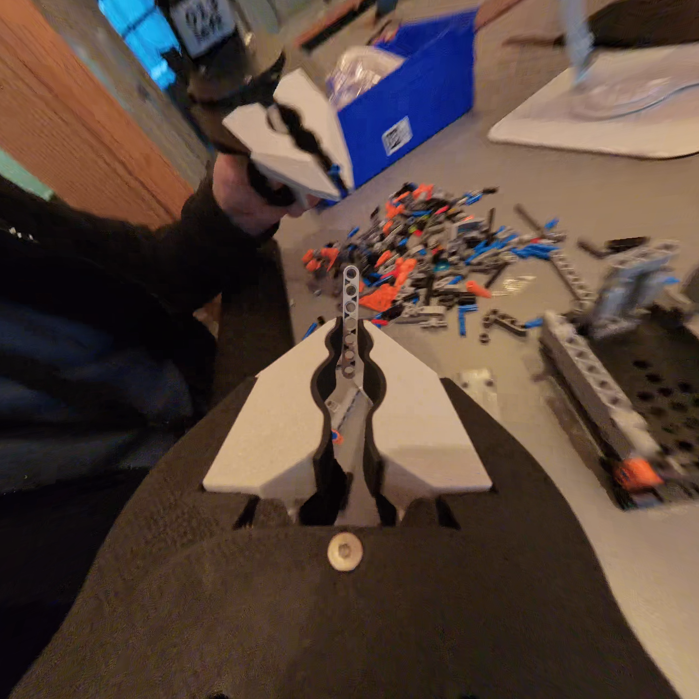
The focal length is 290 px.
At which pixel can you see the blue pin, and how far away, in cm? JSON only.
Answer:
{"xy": [335, 172], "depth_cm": 17.2}

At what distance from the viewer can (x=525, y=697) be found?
3.6 cm

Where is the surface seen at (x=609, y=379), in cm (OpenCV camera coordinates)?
(11.3, 1.3, 12.8)

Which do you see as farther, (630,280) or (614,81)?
(614,81)

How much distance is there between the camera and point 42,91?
19.31 inches

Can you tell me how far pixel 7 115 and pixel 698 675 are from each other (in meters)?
0.97

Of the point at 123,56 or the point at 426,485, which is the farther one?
the point at 123,56

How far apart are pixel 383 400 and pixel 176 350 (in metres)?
0.34

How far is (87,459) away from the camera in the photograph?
218 millimetres

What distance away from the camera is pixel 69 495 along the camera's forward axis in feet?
0.64

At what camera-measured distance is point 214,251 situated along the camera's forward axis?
386mm

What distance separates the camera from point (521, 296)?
0.23m

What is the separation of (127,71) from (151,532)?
6172mm

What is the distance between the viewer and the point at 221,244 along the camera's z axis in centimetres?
37.9

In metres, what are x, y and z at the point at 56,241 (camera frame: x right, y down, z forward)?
(-0.307, -0.113, 0.307)

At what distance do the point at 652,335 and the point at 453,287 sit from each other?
133 millimetres

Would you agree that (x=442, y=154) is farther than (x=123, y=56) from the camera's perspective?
No

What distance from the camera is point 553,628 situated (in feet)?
0.14
